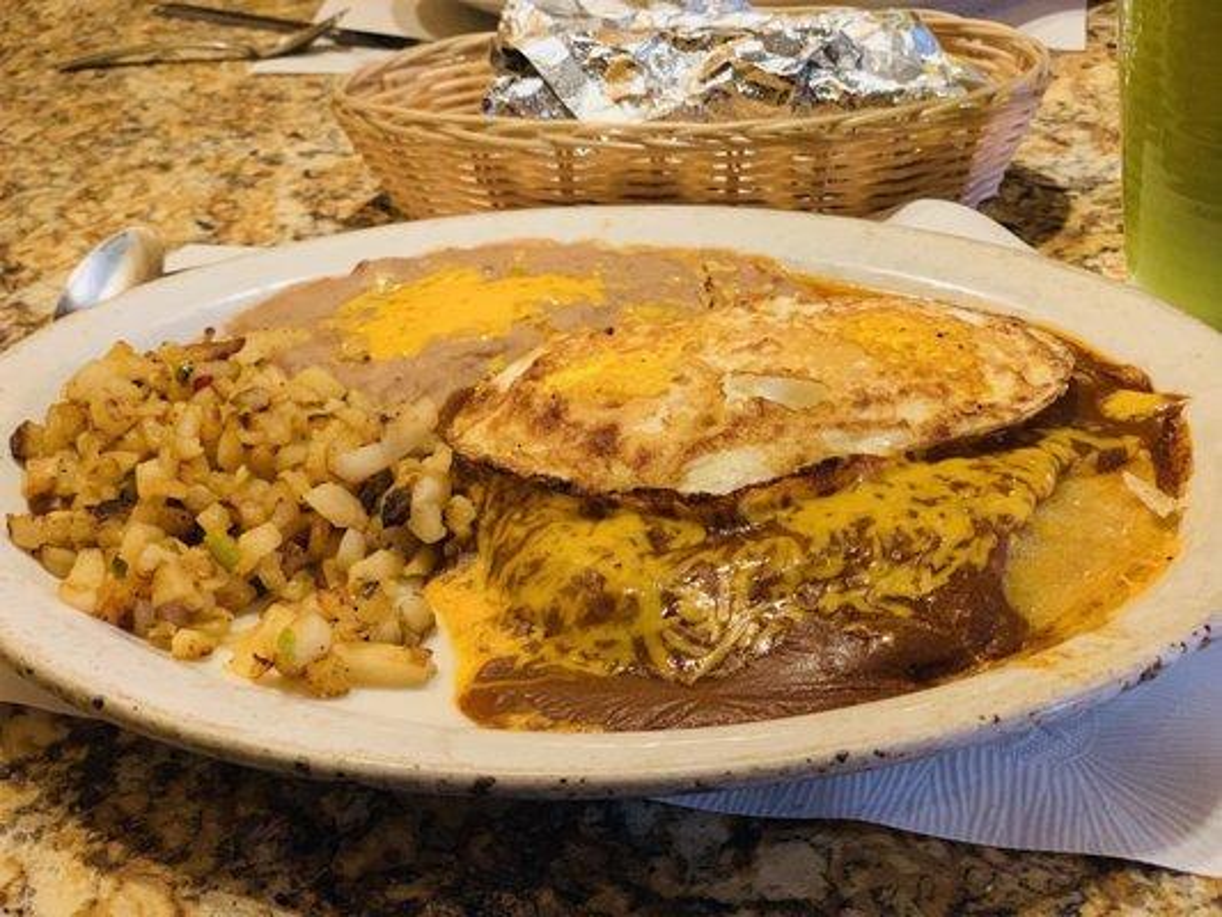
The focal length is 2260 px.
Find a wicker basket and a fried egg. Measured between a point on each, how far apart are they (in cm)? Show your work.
Wicker basket: at (686, 159), depth ≈ 65.9 cm
Fried egg: at (755, 390), depth ≈ 50.5 cm
Offset in the image plane ≈ 7.3 cm
Depth offset = 65.9 - 50.5 = 15.4 cm
Straight-line distance = √(offset in the image plane² + depth offset²) = √(7.3² + 15.4²) = 17.0 cm
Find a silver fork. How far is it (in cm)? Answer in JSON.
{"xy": [200, 51], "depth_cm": 97.7}
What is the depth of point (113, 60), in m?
0.974
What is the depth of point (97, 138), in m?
0.878
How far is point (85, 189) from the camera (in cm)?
82.1
